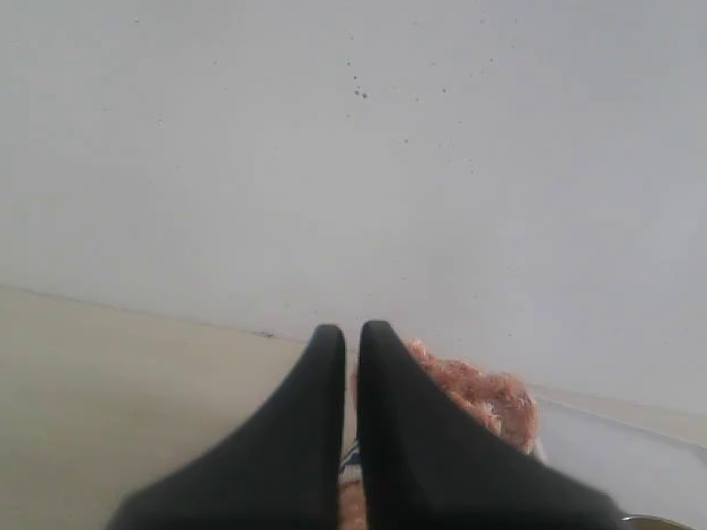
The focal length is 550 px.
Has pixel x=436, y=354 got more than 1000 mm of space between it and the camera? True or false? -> false
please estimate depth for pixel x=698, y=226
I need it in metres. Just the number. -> 0.709
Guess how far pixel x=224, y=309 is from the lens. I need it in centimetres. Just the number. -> 70.6
